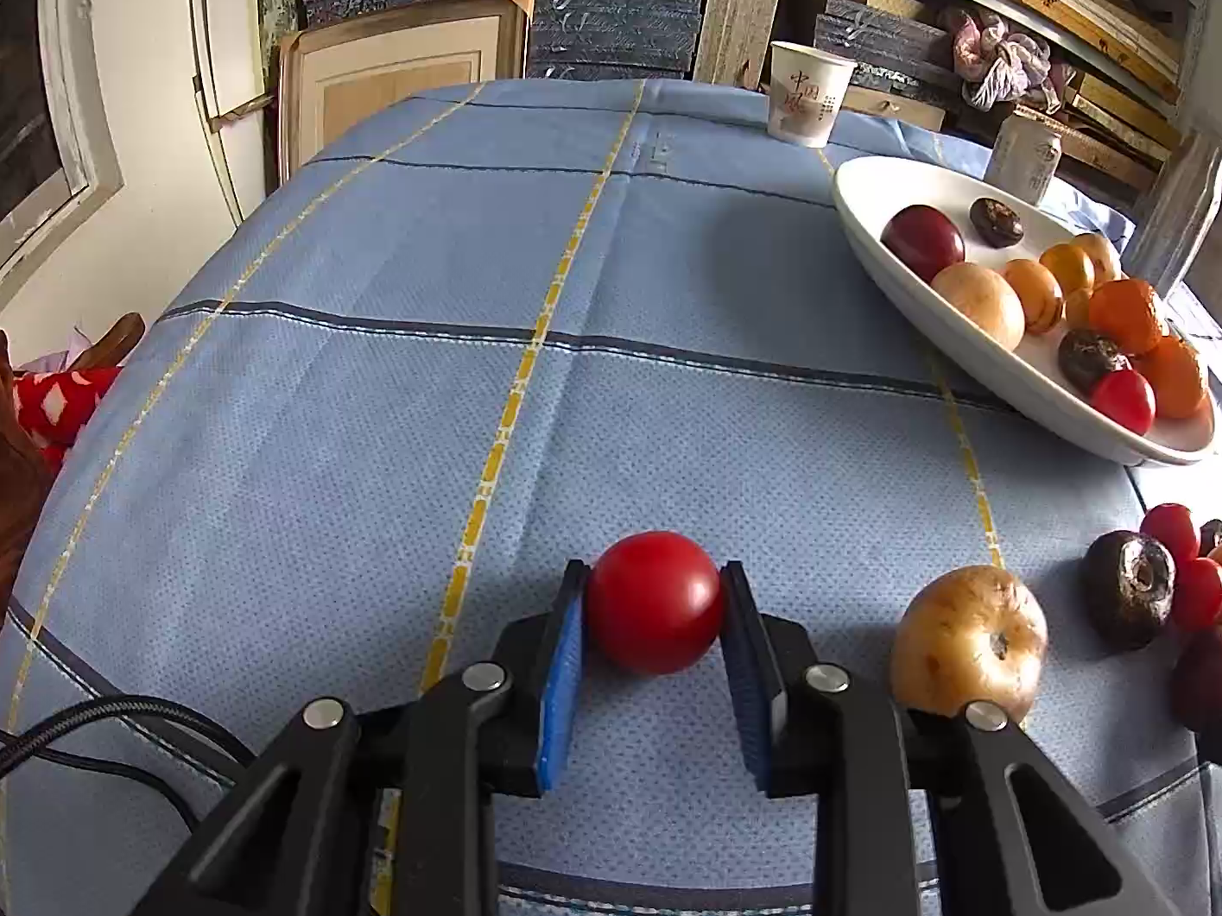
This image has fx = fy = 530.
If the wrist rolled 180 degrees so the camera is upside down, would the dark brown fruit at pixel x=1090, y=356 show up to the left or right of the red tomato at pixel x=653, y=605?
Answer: left
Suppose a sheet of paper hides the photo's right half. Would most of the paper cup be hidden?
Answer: yes
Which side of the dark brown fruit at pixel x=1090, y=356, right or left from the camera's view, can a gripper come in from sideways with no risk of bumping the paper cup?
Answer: right
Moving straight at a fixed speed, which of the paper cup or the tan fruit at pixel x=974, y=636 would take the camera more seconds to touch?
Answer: the paper cup
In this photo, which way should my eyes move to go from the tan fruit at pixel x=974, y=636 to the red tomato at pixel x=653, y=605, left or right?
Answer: left
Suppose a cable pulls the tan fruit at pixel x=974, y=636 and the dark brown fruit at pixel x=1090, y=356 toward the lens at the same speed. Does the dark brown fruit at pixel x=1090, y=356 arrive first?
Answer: no
